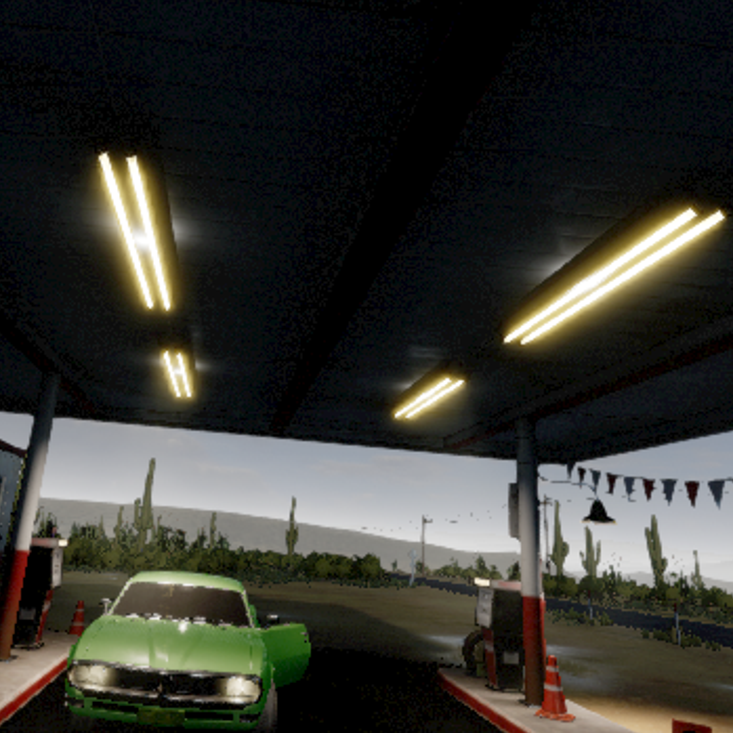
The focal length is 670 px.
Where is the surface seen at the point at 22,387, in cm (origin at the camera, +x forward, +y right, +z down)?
(1183, -651, 40)

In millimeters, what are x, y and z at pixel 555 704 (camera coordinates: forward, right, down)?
(9486, 2252, 4212)

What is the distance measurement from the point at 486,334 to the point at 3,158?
5182 mm

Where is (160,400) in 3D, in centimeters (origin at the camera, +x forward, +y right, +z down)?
(1228, -393, 61)

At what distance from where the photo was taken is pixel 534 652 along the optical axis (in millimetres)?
10212

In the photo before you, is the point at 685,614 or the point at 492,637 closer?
the point at 492,637

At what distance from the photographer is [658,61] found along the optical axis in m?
3.34

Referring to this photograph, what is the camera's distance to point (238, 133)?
12.7 ft

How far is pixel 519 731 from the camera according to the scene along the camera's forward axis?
8.87 m

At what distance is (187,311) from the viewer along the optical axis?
7.17 meters

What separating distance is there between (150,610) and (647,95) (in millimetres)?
7322

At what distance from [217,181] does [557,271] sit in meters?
2.97

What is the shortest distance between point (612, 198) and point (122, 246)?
3.78 meters

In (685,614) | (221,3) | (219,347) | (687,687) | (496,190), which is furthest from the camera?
(685,614)

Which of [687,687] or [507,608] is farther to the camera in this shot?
[687,687]

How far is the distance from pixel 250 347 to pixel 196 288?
2.09m

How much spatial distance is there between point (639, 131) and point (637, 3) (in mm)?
1015

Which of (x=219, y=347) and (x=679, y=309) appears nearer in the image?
(x=679, y=309)

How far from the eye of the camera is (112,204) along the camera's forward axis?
15.6 feet

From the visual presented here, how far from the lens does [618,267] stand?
5444 mm

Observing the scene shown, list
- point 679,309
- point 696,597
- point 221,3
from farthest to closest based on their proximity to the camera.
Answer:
point 696,597 > point 679,309 > point 221,3

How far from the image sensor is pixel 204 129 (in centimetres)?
381

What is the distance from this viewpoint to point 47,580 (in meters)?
9.59
